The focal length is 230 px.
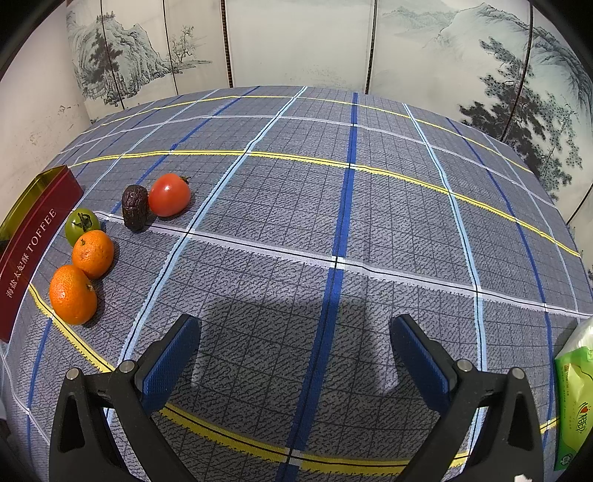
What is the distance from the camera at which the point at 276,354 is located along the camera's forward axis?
103mm

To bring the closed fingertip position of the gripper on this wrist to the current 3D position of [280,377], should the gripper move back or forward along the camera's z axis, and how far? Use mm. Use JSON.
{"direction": "back", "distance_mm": 33}

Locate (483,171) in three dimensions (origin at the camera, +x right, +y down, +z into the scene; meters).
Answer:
(0.259, -0.110, 0.218)

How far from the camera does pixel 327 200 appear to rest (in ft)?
0.549

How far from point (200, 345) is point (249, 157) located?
173mm

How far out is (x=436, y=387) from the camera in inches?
2.28

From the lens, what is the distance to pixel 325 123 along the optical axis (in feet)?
0.847

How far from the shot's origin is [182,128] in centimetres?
27.2

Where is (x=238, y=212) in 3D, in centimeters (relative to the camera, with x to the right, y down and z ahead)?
(-4.1, -2.9, 16.0)

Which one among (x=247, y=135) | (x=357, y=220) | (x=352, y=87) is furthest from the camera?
(x=352, y=87)

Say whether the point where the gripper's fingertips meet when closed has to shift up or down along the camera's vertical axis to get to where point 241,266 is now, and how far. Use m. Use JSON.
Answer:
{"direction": "up", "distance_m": 0.028}

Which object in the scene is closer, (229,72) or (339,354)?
(339,354)

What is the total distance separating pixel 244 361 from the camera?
10.1 cm

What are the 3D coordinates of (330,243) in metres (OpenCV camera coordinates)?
(0.023, -0.005, 0.143)

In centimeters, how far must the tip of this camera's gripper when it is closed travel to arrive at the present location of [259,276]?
3.1

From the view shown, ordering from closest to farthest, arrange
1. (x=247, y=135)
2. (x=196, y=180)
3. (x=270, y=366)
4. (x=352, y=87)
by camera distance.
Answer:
(x=270, y=366) < (x=196, y=180) < (x=247, y=135) < (x=352, y=87)

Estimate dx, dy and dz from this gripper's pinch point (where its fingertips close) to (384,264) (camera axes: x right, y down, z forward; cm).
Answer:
(5.4, -2.8, 0.4)

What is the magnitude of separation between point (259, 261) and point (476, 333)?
0.479 feet

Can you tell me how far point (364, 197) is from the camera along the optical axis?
0.558 feet

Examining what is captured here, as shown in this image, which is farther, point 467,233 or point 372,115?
point 372,115

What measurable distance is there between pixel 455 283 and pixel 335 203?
104mm

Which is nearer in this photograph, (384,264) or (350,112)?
(384,264)

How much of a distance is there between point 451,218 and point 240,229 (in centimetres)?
17.1

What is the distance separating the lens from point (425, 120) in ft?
1.002

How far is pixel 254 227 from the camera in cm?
15.1

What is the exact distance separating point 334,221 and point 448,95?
716mm

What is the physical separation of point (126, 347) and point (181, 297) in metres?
0.050
